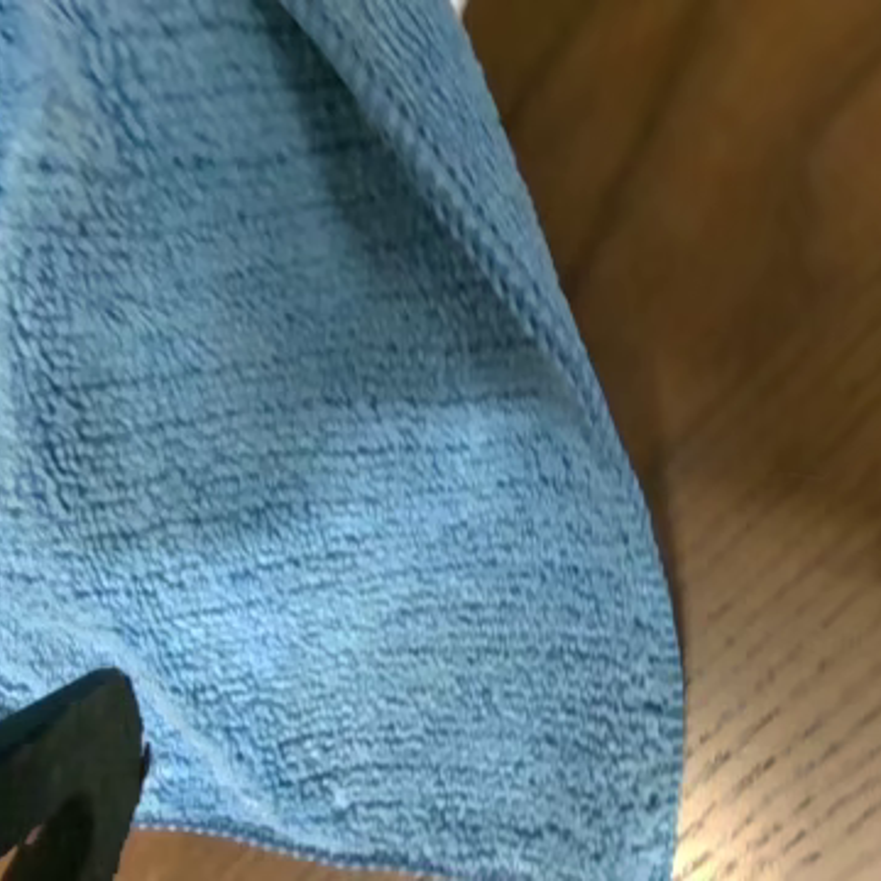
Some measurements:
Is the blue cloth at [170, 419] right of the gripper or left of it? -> left
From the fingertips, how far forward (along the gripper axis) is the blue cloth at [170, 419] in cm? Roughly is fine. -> 4 centimeters
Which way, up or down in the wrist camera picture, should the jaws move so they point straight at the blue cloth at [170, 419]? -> up
